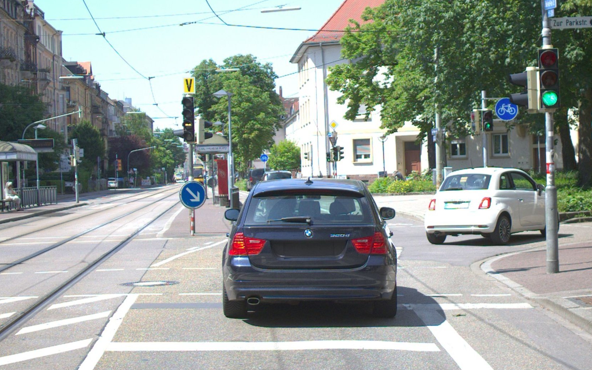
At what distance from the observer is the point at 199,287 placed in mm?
15686

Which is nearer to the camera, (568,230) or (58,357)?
(58,357)

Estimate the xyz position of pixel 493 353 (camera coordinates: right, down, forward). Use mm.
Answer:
(1662, 1414, 10345)

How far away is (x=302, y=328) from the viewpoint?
38.5 feet

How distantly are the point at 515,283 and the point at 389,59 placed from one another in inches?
2442

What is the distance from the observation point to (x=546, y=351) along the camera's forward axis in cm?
1016

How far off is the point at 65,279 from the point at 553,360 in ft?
30.1

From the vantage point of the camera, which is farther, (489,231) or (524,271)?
(489,231)

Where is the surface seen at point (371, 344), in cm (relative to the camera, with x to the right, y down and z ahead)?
(66, 137, 1065)

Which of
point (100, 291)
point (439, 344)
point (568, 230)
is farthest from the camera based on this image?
point (568, 230)

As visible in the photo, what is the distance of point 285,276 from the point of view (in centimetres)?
1129

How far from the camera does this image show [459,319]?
1263 centimetres

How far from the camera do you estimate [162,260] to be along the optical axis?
20724 mm

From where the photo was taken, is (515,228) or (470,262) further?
(515,228)

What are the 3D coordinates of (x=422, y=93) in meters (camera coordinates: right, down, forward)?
(6.61, -4.79, 64.24)

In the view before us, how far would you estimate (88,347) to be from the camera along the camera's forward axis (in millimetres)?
10617

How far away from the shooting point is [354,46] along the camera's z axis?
250 feet

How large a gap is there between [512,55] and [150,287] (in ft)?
73.7

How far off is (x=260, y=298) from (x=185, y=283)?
5073 mm

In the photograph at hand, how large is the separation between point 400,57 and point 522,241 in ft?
170

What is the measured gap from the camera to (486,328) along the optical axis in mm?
11840

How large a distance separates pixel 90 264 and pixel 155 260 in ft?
3.52

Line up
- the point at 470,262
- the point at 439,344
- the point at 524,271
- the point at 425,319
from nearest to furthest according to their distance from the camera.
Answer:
the point at 439,344 < the point at 425,319 < the point at 524,271 < the point at 470,262
